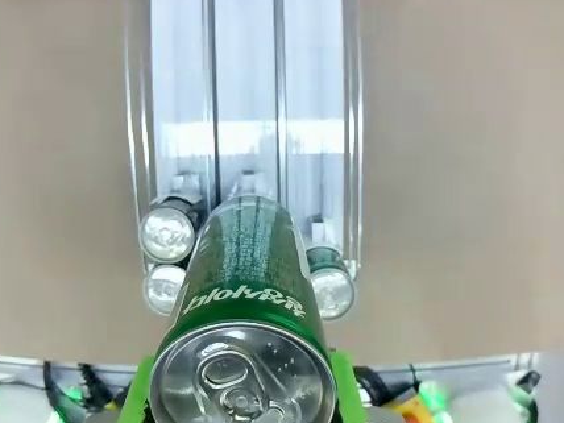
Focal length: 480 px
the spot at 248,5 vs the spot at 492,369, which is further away The spot at 492,369
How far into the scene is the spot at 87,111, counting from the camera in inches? About 20.4 inches
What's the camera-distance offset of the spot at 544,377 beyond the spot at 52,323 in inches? About 41.0 inches
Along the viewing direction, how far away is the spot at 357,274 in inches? About 22.4 inches
